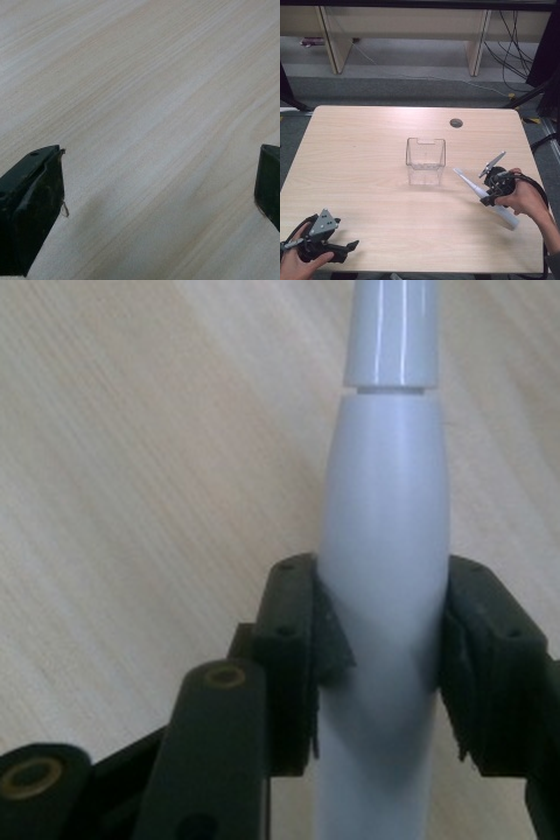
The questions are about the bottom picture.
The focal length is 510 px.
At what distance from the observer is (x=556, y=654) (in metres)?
0.146

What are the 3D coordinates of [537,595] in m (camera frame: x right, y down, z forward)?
(0.078, 0.011, 0.146)

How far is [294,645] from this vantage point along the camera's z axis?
2.86 inches

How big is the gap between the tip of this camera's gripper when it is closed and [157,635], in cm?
7.3

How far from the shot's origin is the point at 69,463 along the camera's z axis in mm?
157

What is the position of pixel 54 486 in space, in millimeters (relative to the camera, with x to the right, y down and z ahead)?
(-66, -22, 157)

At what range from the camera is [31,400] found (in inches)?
6.20

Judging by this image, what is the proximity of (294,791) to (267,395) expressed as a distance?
0.380 feet

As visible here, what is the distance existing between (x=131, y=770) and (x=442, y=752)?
10.9 cm

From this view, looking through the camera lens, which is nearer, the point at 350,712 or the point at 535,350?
the point at 350,712

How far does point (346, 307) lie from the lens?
0.150 metres

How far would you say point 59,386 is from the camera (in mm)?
157

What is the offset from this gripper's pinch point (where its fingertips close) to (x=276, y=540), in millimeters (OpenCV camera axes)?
(-20, -12, 41)

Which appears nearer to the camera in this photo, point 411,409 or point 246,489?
point 411,409

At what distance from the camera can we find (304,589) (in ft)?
0.287

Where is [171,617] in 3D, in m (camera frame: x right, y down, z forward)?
(-0.032, 0.017, 0.155)

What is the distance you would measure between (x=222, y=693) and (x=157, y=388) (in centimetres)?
11.5

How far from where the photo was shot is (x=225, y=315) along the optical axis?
15.3 centimetres

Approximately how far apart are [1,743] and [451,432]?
0.163 m

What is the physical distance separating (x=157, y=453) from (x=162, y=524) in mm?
21

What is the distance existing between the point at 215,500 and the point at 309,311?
0.063 metres

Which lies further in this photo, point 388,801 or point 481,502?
point 481,502

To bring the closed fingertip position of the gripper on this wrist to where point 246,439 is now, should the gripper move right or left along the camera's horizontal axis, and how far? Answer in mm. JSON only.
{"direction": "left", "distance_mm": 29}

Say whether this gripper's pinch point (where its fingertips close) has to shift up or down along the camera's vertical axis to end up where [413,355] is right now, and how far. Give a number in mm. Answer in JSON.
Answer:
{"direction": "up", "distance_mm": 38}

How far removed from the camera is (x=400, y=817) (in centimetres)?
9.5
